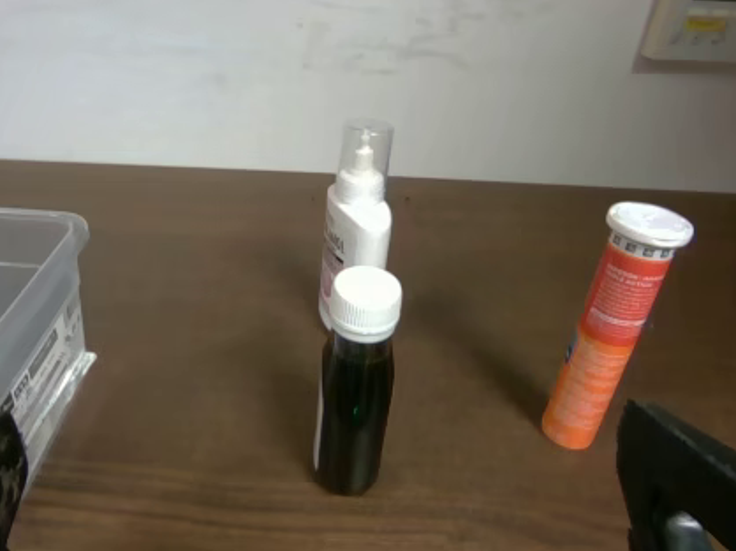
When a scanner sweeps this picture from top to bottom, does it reach the dark bottle at (356,395) later than the white bottle at (360,217)?
yes
After mirroring the image top-to-bottom, which would appear higher, the dark bottle at (356,395) or the white bottle at (360,217)?
the dark bottle
